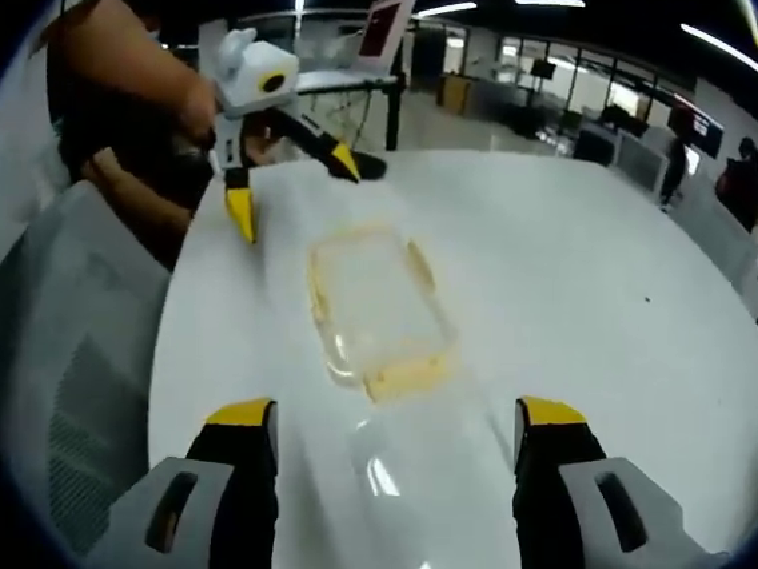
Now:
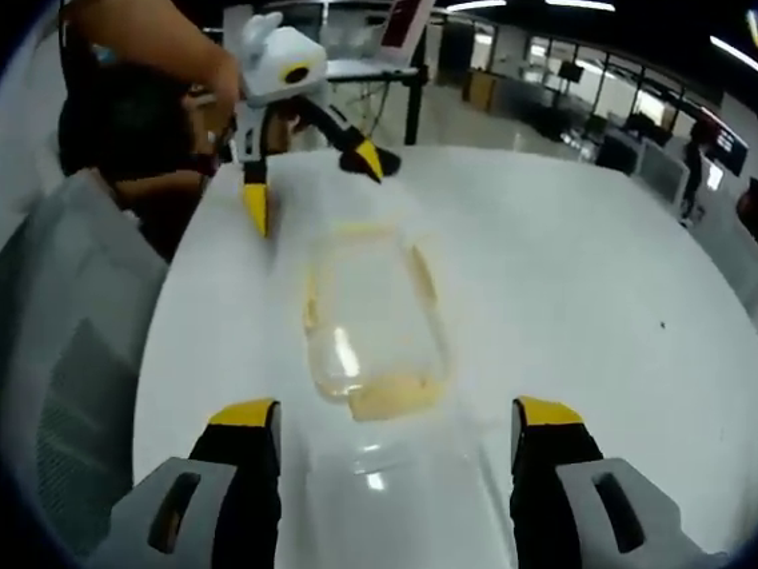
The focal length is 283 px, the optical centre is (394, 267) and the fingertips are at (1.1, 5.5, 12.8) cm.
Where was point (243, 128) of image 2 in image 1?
[222, 139]
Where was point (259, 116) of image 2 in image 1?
[237, 127]
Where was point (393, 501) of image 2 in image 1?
[406, 477]
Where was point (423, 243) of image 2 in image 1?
[419, 239]
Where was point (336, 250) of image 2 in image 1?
[336, 249]
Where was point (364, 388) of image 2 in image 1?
[377, 371]
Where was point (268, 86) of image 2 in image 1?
[246, 96]
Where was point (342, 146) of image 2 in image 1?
[320, 154]
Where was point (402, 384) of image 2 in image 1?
[412, 365]
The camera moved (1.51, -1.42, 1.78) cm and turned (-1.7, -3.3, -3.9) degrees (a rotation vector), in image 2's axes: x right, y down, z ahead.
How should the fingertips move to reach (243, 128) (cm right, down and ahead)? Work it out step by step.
Match in image 1: (222, 139)
Lens distortion: too large to triangulate
Estimated depth ≈ 21.6 cm
Right of the camera ≈ -14.2 cm
Down from the camera ≈ -13.1 cm
Offset = (right, down, depth) − fingertips = (-14.2, -13.1, 21.6) − (1.1, 5.5, 12.8) = (-15.3, -18.6, 8.8) cm
Between the fingers? no
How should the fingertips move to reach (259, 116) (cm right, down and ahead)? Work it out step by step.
Match in image 1: (237, 127)
Lens distortion: too large to triangulate
Estimated depth ≈ 21.9 cm
Right of the camera ≈ -12.8 cm
Down from the camera ≈ -14.4 cm
Offset = (right, down, depth) − fingertips = (-12.8, -14.4, 21.9) − (1.1, 5.5, 12.8) = (-13.9, -19.9, 9.1) cm
Between the fingers? no
